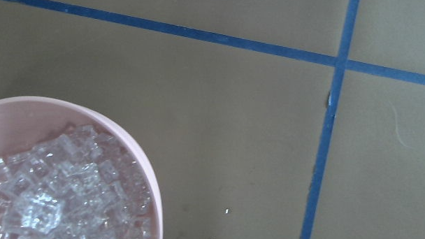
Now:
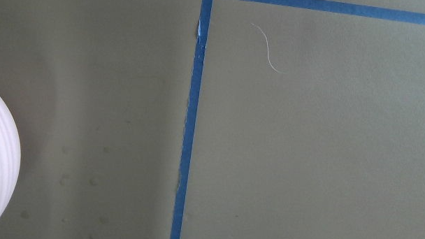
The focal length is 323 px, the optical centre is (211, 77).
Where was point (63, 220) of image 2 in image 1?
out of view
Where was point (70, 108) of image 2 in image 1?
[195, 167]
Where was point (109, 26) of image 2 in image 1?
[242, 90]
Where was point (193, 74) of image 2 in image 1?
[321, 142]
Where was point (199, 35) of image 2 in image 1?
[329, 105]
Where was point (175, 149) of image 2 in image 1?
[297, 217]
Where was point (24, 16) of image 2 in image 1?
[161, 75]
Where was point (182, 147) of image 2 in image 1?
[304, 214]
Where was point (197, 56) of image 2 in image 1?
[326, 125]
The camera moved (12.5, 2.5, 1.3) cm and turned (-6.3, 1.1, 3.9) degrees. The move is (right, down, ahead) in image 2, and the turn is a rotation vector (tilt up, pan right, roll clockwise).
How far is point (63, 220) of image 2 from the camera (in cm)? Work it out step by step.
In image 1: out of view, so can't triangulate
Depth ≈ 33.9 cm
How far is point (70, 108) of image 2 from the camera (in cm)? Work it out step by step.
In image 1: (195, 167)
Lens distortion: small
Corrected for the turn = (195, 167) rotated by (6.3, -1.1, -3.9) degrees = (194, 131)
Disparity in x = 194 - 70 = 124 px
Pixels from centre = 194 - 211 = -17 px
Depth = (focal length * move right - pixels from centre * move ahead) / disparity = (323 * 12.5 - (-17) * 1.3) / 124 = (4037.5 - (-22.1)) / 124 = 4059.6 / 124 = 32.7 cm
